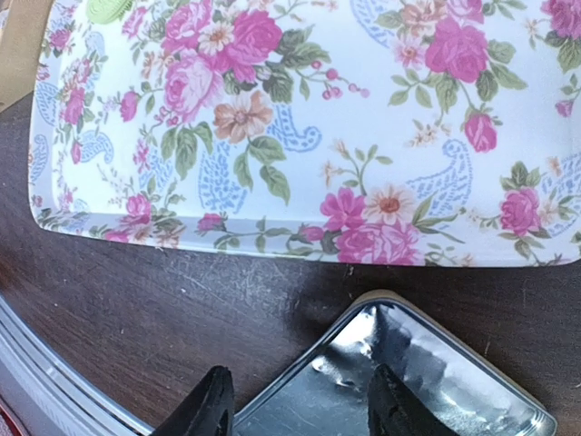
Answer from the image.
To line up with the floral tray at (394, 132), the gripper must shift right.
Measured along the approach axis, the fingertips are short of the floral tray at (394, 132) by 3.9 cm.
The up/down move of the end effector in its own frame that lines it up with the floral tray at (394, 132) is 7.3 cm up.
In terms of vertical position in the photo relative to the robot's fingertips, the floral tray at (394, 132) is further up.
